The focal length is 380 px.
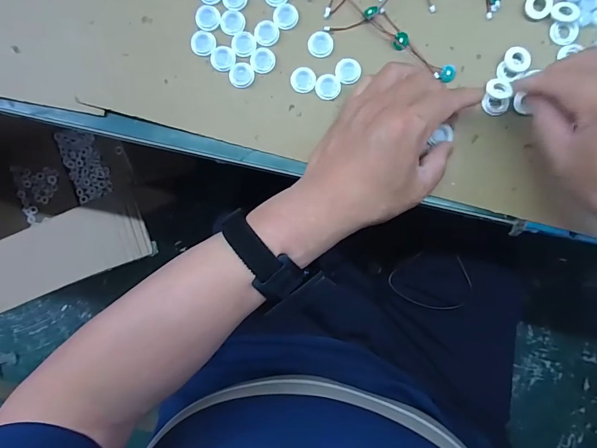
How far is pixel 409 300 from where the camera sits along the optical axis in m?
0.484

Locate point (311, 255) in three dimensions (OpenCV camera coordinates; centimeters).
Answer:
(1.1, 2.5, 30.0)

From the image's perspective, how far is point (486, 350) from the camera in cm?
47.7

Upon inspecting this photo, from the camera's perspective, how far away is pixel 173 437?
345 millimetres

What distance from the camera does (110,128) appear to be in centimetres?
35.9

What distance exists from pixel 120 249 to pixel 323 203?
65.5 cm

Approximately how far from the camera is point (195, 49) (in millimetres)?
353

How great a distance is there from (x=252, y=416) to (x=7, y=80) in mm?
386

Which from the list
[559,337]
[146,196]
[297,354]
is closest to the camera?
[297,354]

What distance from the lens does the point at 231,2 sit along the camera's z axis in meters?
0.352

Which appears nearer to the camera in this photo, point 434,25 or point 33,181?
point 434,25

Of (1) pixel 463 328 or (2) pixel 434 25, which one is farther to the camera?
(1) pixel 463 328

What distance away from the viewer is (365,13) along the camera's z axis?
0.345 metres

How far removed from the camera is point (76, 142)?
1.096 meters

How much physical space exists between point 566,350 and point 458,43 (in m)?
1.018

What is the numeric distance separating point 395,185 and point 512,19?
203 millimetres

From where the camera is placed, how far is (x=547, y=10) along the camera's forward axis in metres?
0.337

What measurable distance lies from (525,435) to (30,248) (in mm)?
1287

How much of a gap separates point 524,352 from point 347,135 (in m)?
1.012

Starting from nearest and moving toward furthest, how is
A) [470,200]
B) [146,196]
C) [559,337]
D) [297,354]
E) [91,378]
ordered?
[91,378] → [470,200] → [297,354] → [146,196] → [559,337]

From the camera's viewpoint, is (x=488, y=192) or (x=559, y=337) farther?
(x=559, y=337)

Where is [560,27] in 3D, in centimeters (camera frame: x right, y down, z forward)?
(23.4, -17.5, 33.8)

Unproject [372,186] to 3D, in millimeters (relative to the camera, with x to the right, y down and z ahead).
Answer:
(56, -28, 289)
